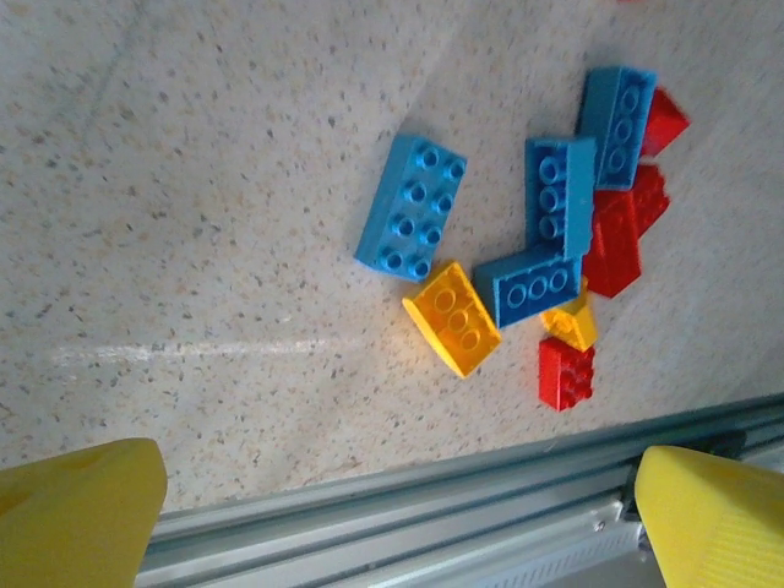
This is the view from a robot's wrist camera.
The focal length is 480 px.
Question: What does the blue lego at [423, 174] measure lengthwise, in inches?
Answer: Approx. 2.4 inches.

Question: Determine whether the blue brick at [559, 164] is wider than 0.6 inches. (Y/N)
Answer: Y.

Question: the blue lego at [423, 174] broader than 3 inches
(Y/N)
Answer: N.

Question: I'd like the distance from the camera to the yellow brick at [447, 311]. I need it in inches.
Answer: Approx. 9.7 inches.

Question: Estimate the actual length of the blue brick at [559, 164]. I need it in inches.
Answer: Approx. 2.6 inches.

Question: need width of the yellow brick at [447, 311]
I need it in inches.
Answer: Approx. 1.4 inches.

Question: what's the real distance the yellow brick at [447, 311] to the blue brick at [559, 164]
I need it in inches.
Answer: Approx. 3.8 inches.

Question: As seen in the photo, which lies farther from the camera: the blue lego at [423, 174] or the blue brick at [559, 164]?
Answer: The blue brick.

